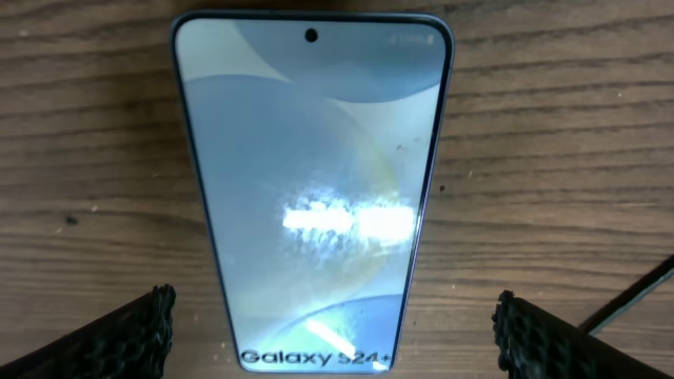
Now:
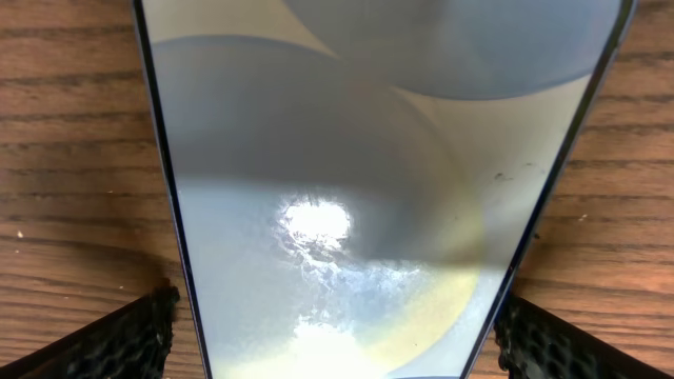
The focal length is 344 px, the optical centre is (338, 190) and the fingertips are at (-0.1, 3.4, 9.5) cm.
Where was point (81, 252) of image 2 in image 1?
[136, 219]
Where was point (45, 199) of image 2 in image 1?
[113, 183]
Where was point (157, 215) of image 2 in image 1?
[190, 190]
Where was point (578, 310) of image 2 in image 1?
[483, 241]
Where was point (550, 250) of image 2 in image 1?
[453, 198]
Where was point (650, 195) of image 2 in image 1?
[509, 156]
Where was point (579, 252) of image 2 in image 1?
[473, 199]
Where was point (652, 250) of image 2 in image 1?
[522, 194]
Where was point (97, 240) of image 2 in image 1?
[148, 210]
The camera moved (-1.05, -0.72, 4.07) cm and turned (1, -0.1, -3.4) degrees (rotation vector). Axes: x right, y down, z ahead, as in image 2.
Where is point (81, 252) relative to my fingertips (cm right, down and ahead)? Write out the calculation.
Same point in image 1: (136, 219)
Lens distortion: small
Without the rotation = (136, 219) rotated by (-1, 0.1, 3.4) degrees = (135, 213)
Shift in x = 135 - 81 = 54 px
Pixels from centre = 135 - 338 = -203 px
Depth = (focal length × move right - pixels from centre × move ahead) / shift = (344 × (-1.05) - (-203) × 4.07) / 54 = (-361.2 - (-826.21)) / 54 = 465.01 / 54 = 8.6 cm
Right of the camera = (x - centre x) × depth / focal length = (81 - 338) × 8.6 / 344 = -6.4 cm
Down from the camera = (y - centre y) × depth / focal length = (252 - 190) × 8.6 / 344 = 1.5 cm
From the fingertips = (right, down, depth) - fingertips = (-6.4, 1.5, 8.6) - (-0.1, 3.4, 9.5) = (-6.3, -1.9, -0.9) cm
Would closing now pinch that exact spot? no
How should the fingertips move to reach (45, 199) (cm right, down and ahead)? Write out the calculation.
Same point in image 1: (113, 183)
Lens distortion: small
Without the rotation = (113, 183) rotated by (-1, 0.1, 3.4) degrees = (115, 176)
Shift in x = 115 - 45 = 70 px
Pixels from centre = 115 - 338 = -223 px
Depth = (focal length × move right - pixels from centre × move ahead) / shift = (344 × (-1.05) - (-223) × 4.07) / 70 = (-361.2 - (-907.61)) / 70 = 546.41 / 70 = 7.8 cm
Right of the camera = (x - centre x) × depth / focal length = (45 - 338) × 7.8 / 344 = -6.6 cm
Down from the camera = (y - centre y) × depth / focal length = (199 - 190) × 7.8 / 344 = 0.2 cm
From the fingertips = (right, down, depth) - fingertips = (-6.6, 0.2, 7.8) - (-0.1, 3.4, 9.5) = (-6.5, -3.2, -1.7) cm
Would closing now pinch that exact spot? no
